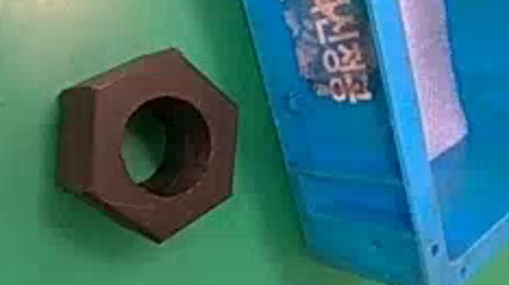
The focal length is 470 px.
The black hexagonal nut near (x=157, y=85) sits 23.1 centimetres from the camera.
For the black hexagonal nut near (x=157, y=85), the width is 9.2 centimetres.
